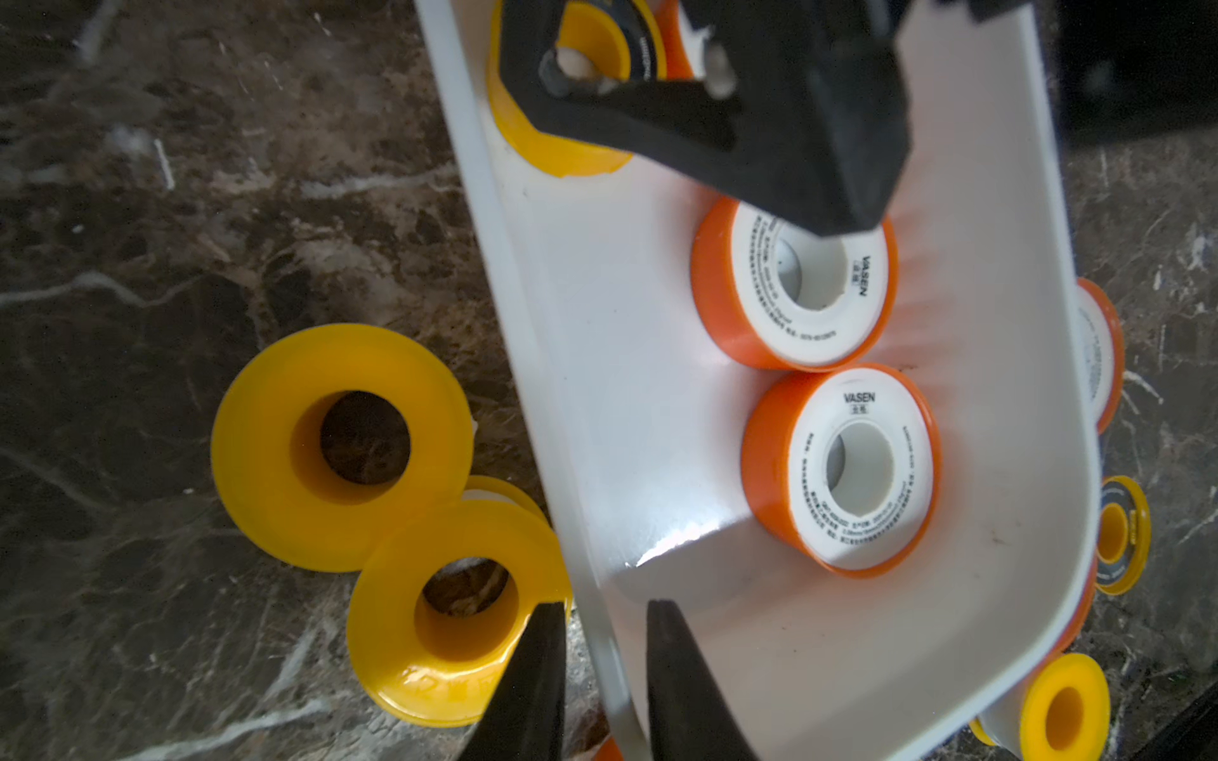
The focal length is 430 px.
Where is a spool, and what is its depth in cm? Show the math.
Position in the image: (856, 493)
Endpoints: (741, 471), (940, 471)
Span in pixels = 940 - 741 = 199 px
True span ~ 7.6 cm
Distance from the camera = focal length * true span / span in pixels = 430 * 7.6 / 199 = 16.4 cm
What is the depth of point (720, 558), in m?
0.162
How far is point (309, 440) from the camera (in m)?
0.115
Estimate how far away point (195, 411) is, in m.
0.118
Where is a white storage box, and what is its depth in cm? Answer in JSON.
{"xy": [856, 669], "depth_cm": 12.9}
